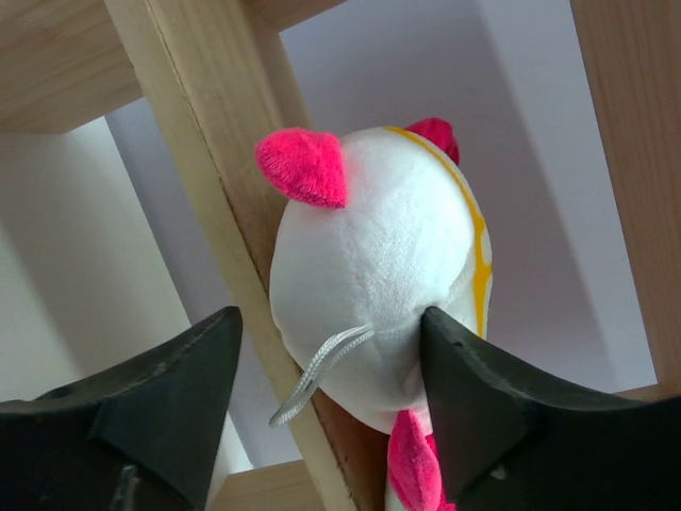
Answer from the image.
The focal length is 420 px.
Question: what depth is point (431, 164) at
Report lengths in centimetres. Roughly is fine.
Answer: 14 cm

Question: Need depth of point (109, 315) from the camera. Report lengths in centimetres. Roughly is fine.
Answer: 35 cm

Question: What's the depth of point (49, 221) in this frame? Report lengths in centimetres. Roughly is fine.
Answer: 33 cm

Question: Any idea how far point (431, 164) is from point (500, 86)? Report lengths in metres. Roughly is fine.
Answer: 0.29 m

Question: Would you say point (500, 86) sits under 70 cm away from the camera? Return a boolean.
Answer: true

